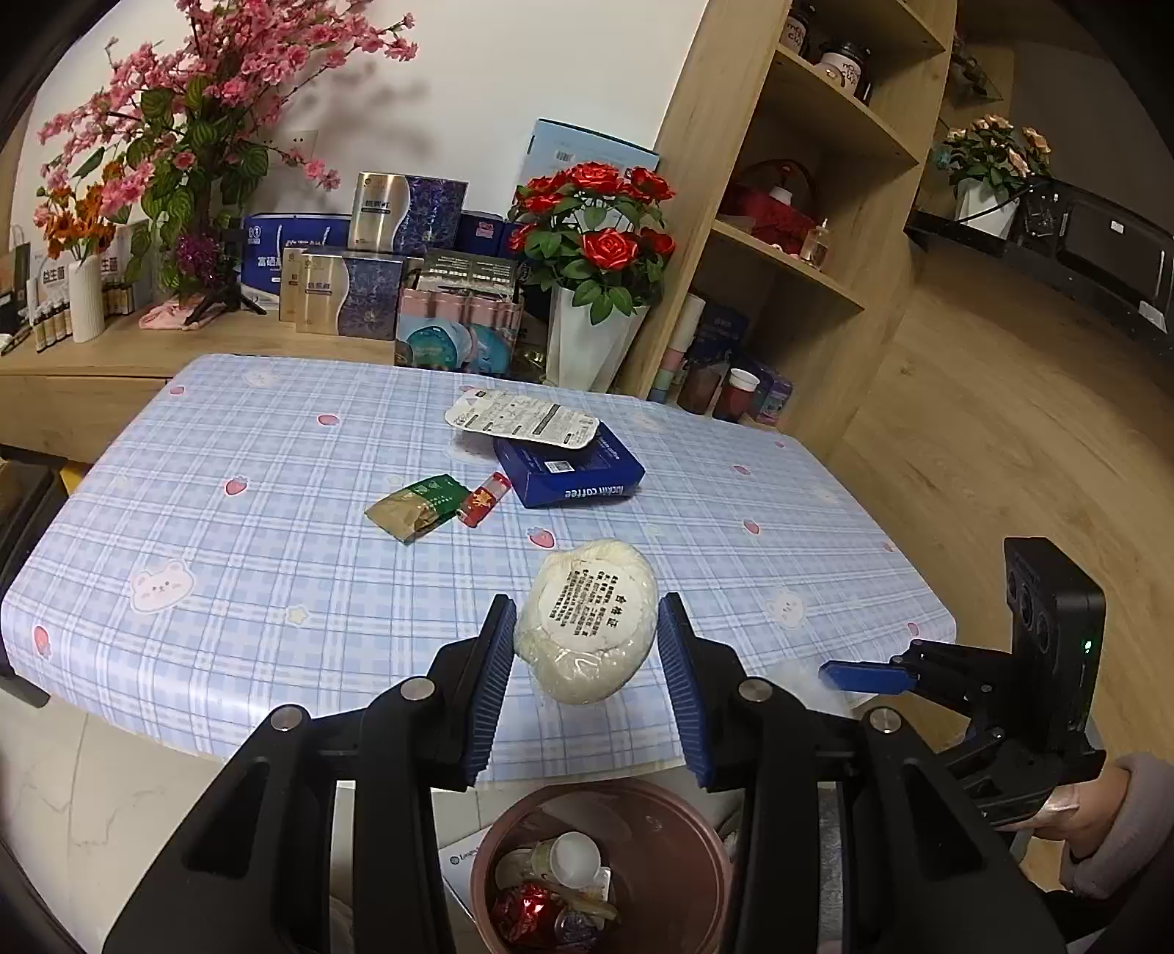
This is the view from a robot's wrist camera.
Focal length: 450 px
Query: Which horizontal direction does the white packet at (x=522, y=419) take toward the worktop at (x=294, y=514) in this image, right or left?
Result: Left.
Query: In terms of width, is the white bag at (x=588, y=624) smaller than 0.02 m? Return a boolean.
Result: False
Query: The white bag at (x=588, y=624) is the goal; which way does the white packet at (x=522, y=419) move relative to the camera: farther or closer?
Result: Closer.
